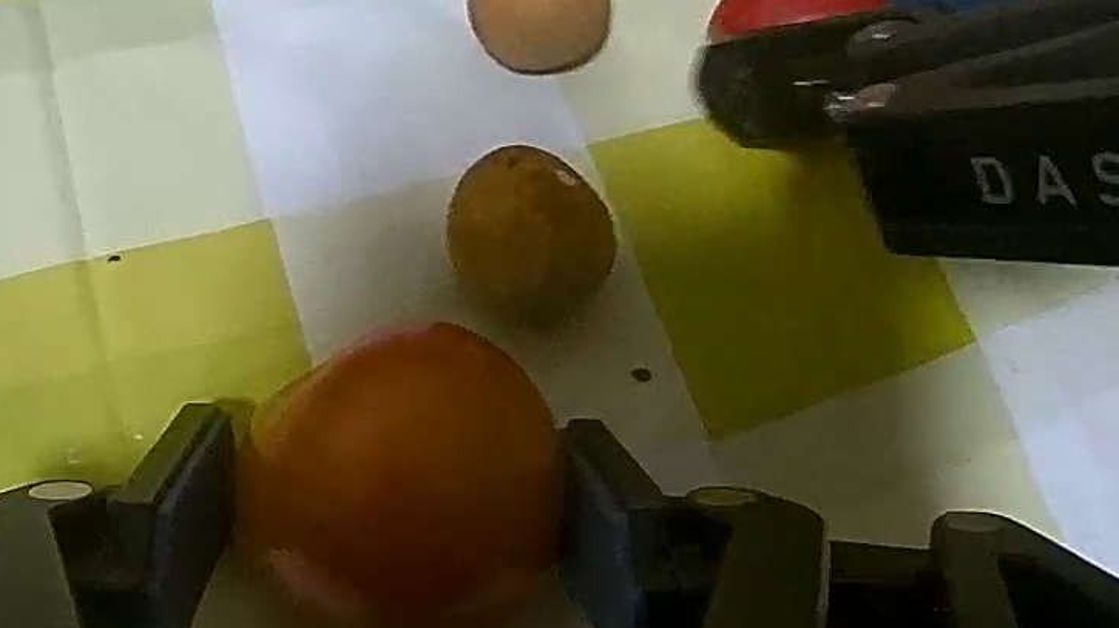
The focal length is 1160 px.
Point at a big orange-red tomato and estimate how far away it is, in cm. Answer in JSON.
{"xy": [403, 496], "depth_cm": 12.4}
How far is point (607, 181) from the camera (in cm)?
19.5
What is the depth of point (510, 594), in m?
0.13
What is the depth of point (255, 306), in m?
0.18
